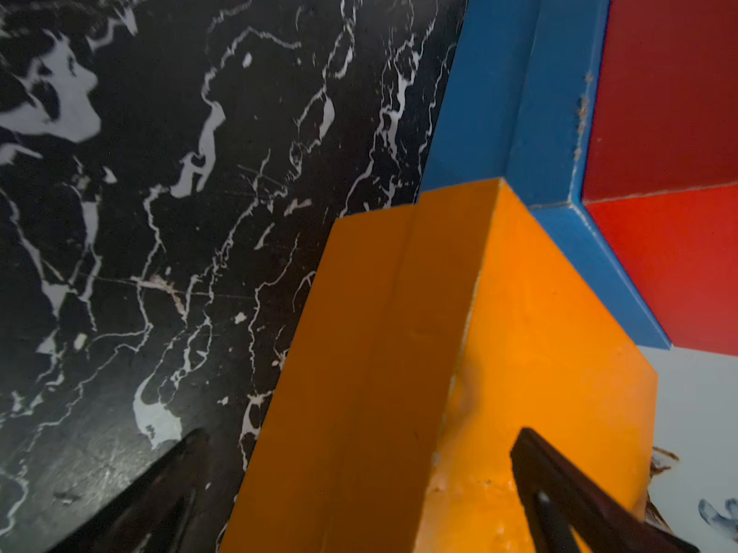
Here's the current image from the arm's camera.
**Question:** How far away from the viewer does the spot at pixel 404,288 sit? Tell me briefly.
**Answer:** In camera coordinates, the spot at pixel 404,288 has a depth of 14.0 centimetres.

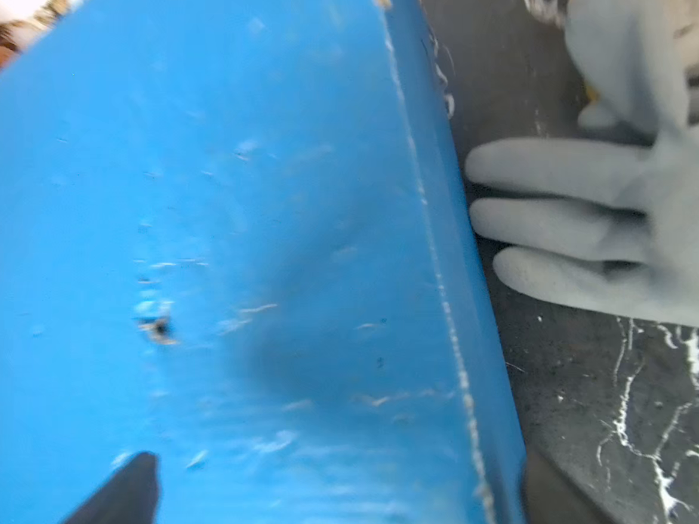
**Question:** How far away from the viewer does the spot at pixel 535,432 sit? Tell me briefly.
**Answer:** In camera coordinates, the spot at pixel 535,432 has a depth of 19.4 centimetres.

